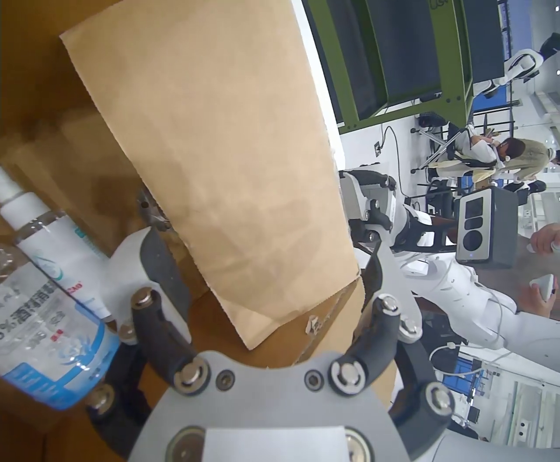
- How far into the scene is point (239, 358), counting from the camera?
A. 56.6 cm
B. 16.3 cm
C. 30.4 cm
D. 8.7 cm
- B.
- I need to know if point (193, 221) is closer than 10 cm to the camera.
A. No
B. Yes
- A.
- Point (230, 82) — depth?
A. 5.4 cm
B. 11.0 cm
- B.
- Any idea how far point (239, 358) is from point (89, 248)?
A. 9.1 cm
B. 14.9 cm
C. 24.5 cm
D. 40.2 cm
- B.
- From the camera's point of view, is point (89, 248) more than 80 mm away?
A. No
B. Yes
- B.
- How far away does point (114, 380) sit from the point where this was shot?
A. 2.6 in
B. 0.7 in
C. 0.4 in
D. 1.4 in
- A.
